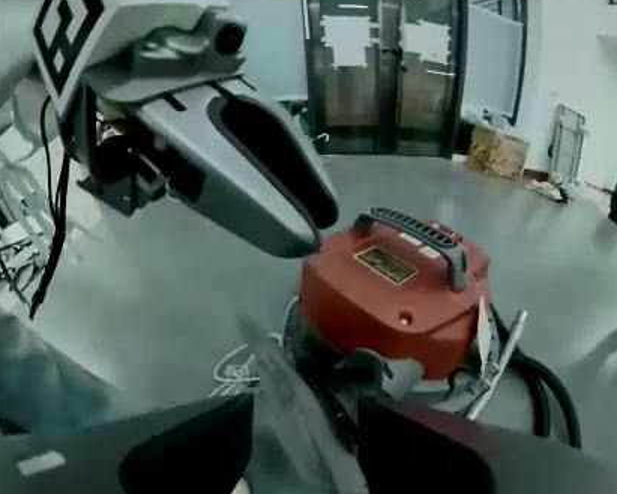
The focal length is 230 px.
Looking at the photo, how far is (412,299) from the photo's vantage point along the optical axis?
0.662 feet

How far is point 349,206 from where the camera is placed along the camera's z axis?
1.47 metres

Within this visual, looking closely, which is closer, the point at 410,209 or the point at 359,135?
the point at 410,209

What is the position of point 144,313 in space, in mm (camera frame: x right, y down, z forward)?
(-678, 252, 785)

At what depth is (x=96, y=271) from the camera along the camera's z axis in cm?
107.3

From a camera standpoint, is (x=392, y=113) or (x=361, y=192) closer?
(x=361, y=192)

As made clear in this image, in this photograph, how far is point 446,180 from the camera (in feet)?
6.22

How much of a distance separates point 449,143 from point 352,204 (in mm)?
1990

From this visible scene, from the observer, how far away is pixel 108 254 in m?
1.20

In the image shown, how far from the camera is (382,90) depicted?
2257mm

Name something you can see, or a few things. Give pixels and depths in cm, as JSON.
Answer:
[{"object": "vacuum cleaner", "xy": [398, 289], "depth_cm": 21.4}]

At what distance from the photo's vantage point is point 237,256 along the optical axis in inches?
41.65

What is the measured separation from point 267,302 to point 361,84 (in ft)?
8.32

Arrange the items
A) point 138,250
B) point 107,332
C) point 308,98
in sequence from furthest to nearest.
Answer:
point 308,98 → point 138,250 → point 107,332

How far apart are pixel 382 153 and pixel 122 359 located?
3013 mm

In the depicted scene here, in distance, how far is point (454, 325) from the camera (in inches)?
7.38

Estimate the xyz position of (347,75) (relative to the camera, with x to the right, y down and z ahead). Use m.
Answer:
(0.413, -1.833, 2.185)

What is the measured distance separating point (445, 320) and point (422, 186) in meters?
1.85
